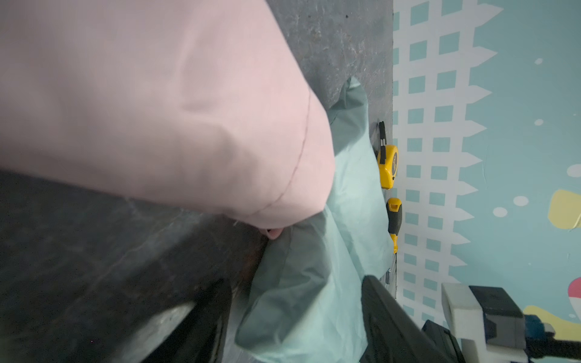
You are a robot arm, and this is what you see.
Viewed from the camera, which direction does the screwdriver at pixel (394, 203) move if it trades places with the pink sleeve at pixel (160, 102): left or right? Answer in JSON. Answer: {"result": "left"}
To put the screwdriver at pixel (394, 203) at the image centre by sliding the object itself, should it move right or left? Answer in JSON. Answer: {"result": "left"}
If a hook dragged the pink sleeve at pixel (160, 102) horizontally until it reached the nearer side edge of the picture, would it move right or left? Answer in JSON. Answer: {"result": "left"}
To make 'the screwdriver at pixel (394, 203) is ___ the camera than the pink sleeve at pixel (160, 102)' false, which would you put in the blank, closer to or farther from? Answer in JSON. Answer: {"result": "closer to"}
